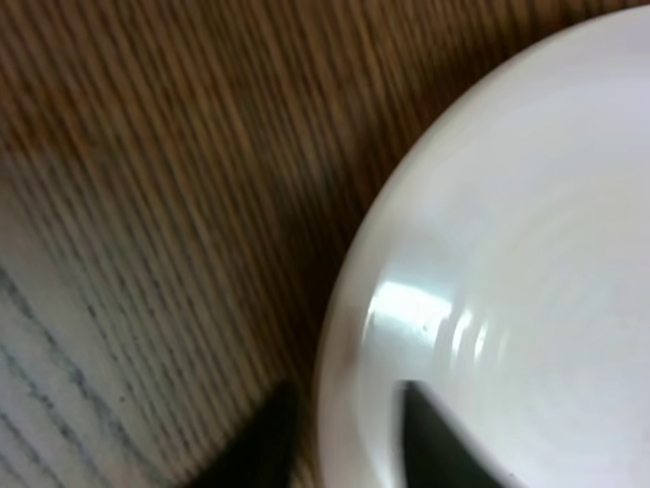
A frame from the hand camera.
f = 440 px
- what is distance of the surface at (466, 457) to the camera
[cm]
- roughly 6.1 centimetres
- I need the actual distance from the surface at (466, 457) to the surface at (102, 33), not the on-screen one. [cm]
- roughly 11.1 centimetres
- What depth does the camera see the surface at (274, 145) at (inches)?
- roughly 4.3 inches
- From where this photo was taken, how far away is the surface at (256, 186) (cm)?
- roughly 11.0 centimetres
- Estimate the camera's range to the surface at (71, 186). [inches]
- roughly 4.1 inches
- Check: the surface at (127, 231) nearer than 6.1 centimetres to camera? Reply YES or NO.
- NO
